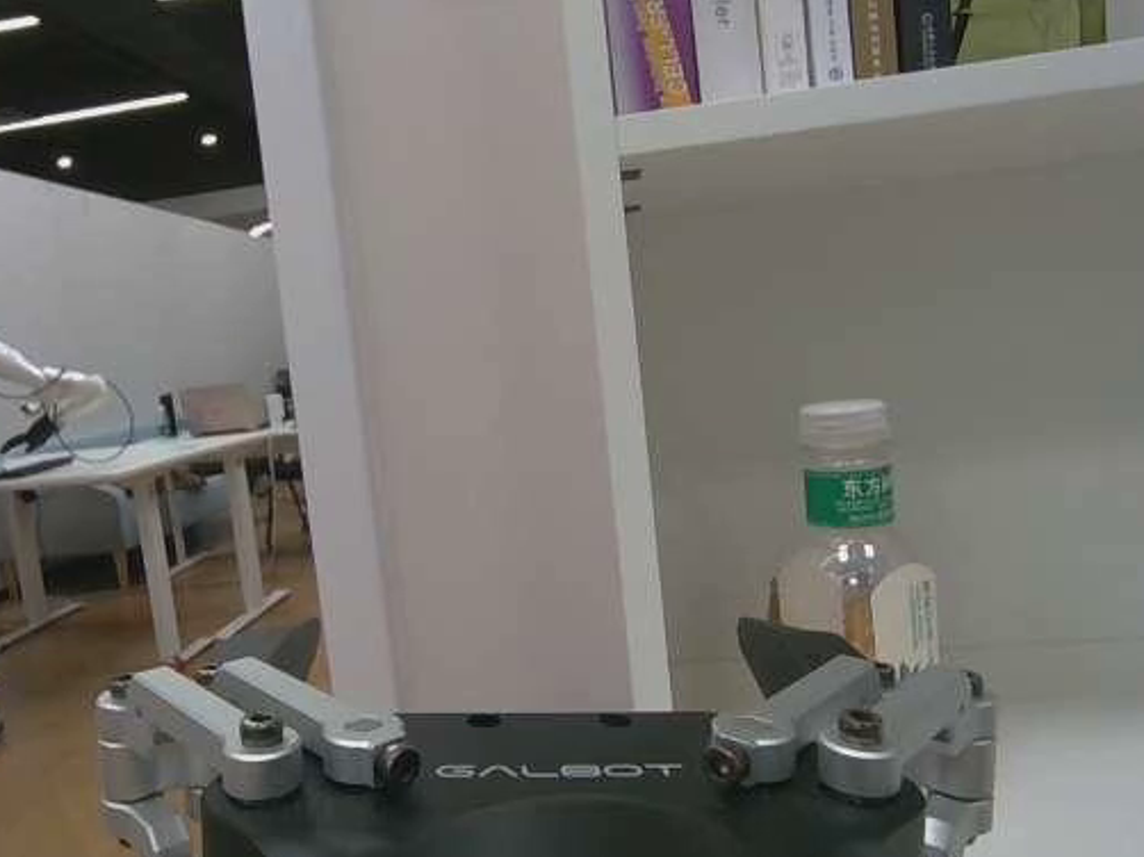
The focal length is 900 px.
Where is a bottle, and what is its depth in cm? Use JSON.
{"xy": [853, 582], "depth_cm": 41.3}
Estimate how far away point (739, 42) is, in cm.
44.0
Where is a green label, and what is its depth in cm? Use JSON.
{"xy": [842, 498], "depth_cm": 41.9}
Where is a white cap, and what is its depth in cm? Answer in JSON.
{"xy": [832, 427], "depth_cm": 41.9}
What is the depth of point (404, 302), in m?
0.681
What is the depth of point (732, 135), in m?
0.392
